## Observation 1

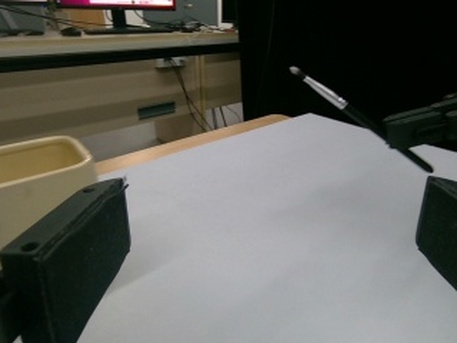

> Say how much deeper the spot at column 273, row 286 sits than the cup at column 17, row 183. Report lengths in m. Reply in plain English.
I'd say 0.058 meters.
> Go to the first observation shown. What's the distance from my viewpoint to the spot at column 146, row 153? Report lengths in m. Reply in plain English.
0.573 meters from the camera.
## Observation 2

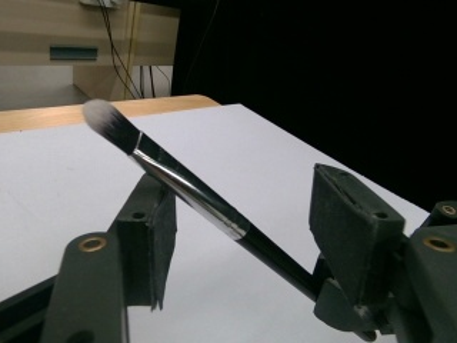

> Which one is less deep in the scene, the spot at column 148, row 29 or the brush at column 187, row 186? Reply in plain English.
That would be the brush at column 187, row 186.
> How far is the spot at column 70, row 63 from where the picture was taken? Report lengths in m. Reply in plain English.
It's roughly 1.373 meters from the lens.
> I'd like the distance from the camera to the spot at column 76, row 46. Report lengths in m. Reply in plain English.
1.347 meters from the camera.
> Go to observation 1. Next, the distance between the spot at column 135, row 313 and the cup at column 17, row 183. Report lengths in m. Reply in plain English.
Estimated: 0.127 meters.
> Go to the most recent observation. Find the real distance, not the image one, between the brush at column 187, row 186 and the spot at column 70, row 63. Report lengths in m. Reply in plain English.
1.558 meters
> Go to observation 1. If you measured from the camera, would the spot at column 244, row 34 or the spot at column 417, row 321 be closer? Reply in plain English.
The spot at column 417, row 321 is nearer the lens.
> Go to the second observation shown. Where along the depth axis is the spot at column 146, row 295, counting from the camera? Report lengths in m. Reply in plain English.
0.072 meters or so.
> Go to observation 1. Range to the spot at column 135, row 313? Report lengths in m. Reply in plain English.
The spot at column 135, row 313 sits about 0.243 meters away.
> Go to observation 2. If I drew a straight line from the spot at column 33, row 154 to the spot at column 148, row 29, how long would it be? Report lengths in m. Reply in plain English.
Looks like 1.442 meters.
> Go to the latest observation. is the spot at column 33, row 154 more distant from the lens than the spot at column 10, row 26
nope
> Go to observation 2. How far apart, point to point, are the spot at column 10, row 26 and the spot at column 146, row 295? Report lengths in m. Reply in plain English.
Looks like 1.461 meters.
